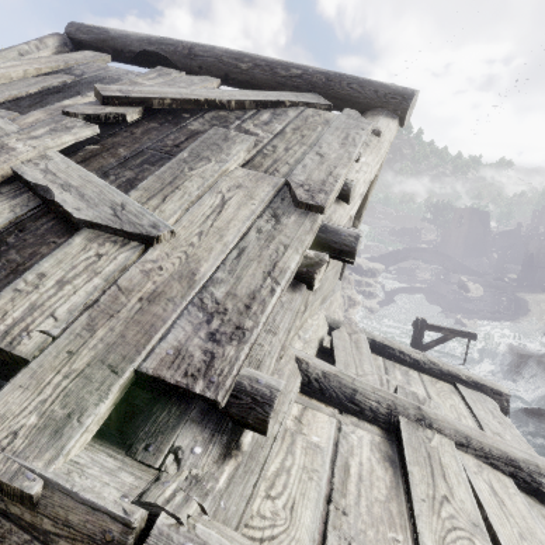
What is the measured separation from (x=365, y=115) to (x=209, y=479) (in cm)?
463

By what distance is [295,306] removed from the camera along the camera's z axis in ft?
8.29

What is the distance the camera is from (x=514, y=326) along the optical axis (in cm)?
4188

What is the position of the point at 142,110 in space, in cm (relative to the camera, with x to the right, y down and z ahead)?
(-121, -150, 414)

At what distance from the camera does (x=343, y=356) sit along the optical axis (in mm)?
4182

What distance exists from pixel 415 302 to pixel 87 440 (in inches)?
1883

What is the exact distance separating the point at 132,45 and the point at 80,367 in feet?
19.1

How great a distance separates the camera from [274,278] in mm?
2389

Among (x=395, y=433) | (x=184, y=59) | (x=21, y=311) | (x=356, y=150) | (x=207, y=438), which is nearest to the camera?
(x=207, y=438)

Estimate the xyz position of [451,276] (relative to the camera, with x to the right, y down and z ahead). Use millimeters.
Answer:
(24604, 506, 63282)

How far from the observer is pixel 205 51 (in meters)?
5.93

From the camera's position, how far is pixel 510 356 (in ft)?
95.2

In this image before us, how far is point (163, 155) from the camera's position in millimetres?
3511

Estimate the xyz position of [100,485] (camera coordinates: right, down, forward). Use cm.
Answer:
(-57, 70, 144)

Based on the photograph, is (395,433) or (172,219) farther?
(395,433)

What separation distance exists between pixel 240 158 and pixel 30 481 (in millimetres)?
2655

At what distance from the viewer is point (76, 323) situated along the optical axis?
1.93 m

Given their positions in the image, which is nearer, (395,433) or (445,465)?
(445,465)

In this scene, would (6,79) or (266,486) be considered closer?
(266,486)

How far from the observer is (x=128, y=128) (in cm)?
388

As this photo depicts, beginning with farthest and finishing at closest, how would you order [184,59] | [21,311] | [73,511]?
[184,59] > [21,311] > [73,511]

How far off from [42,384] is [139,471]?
19.7 inches

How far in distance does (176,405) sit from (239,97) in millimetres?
3650
